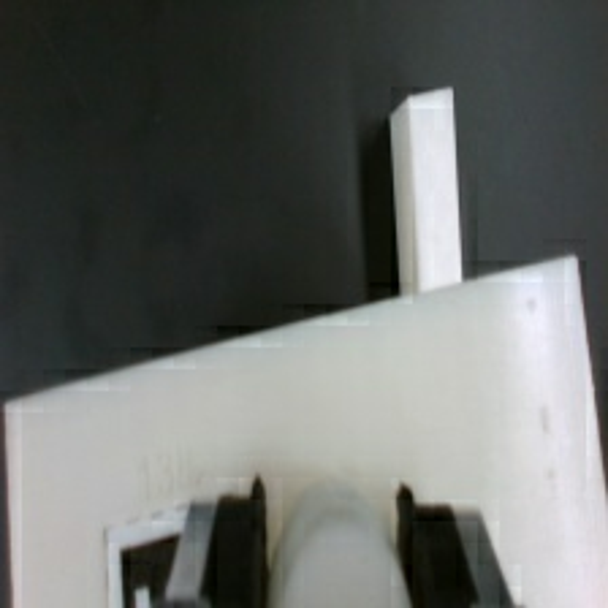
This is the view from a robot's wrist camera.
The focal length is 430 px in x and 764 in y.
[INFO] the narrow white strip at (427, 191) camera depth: 19.3 cm
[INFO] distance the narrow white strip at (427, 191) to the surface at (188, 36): 12.3 cm
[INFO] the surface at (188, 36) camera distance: 21.1 cm
